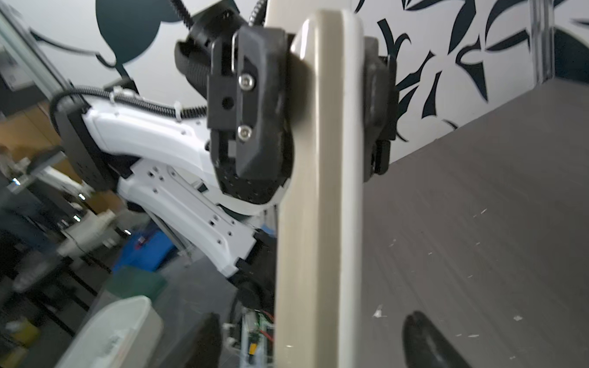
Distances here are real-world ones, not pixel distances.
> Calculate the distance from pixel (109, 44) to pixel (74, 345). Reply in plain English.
As the crow flies, pixel (109, 44) to pixel (74, 345) is 21.9 inches.
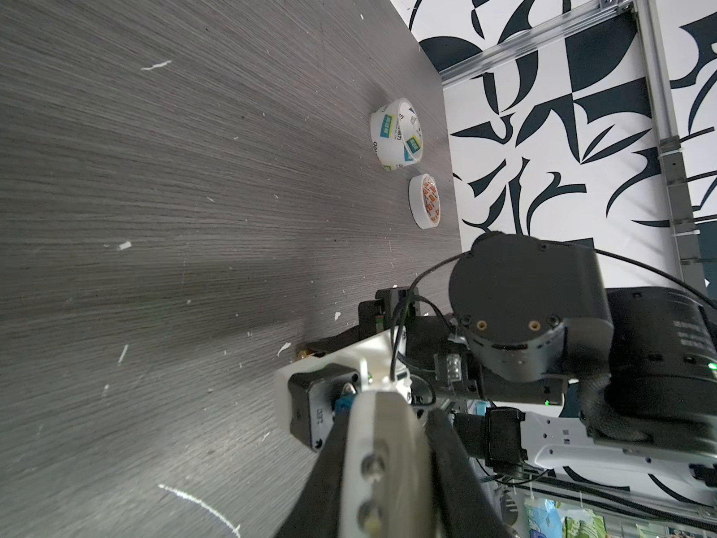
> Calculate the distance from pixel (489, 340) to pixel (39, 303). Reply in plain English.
As the crow flies, pixel (489, 340) to pixel (39, 303) is 8.4 inches.
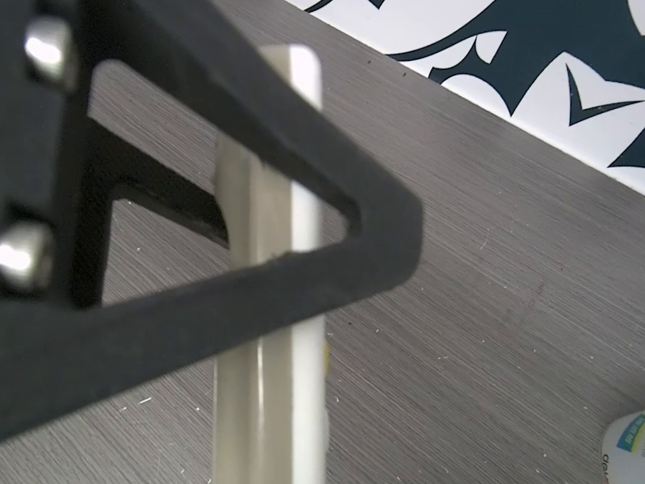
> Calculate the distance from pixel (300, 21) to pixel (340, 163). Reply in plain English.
As the crow flies, pixel (300, 21) to pixel (340, 163) is 24.0 inches.
